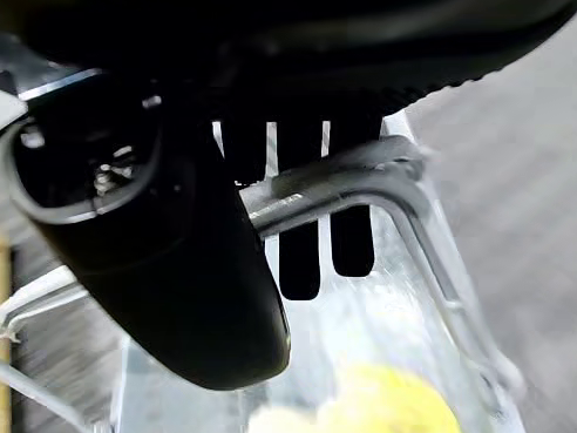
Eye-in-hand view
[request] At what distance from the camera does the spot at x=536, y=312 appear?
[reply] about 60.6 centimeters
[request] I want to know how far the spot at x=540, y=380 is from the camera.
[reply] about 54.5 centimeters
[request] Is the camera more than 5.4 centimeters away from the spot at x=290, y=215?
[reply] yes
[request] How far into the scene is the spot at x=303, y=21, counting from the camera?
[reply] about 4.9 centimeters
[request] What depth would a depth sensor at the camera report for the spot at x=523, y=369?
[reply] about 56.1 centimeters
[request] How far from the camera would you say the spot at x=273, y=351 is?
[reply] about 8.2 centimeters
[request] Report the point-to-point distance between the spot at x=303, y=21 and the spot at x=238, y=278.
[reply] about 4.4 centimeters
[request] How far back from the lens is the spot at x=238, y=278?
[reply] about 6.7 centimeters
